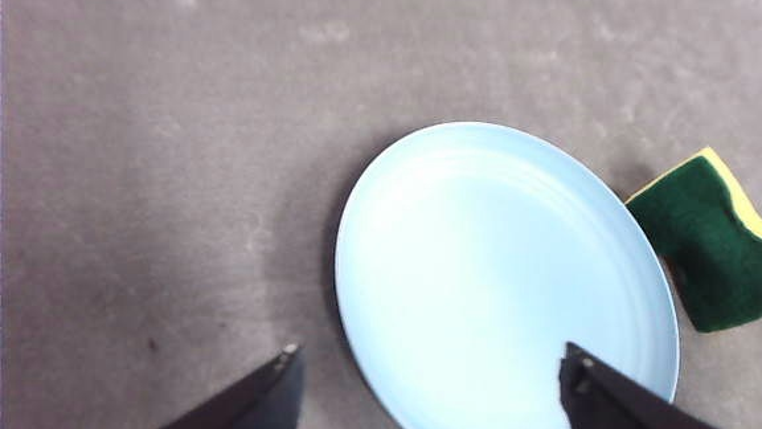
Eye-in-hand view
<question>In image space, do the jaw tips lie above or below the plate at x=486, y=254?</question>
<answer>Below.</answer>
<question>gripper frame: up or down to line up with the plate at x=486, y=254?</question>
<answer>Down.</answer>
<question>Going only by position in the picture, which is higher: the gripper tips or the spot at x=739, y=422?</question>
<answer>The gripper tips.</answer>
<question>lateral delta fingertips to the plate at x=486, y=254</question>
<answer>Right 3.0 centimeters.</answer>
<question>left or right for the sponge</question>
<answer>Right.</answer>
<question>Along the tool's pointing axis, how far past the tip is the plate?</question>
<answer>20.3 centimeters.</answer>
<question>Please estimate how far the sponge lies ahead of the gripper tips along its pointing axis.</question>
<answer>21.6 centimeters.</answer>
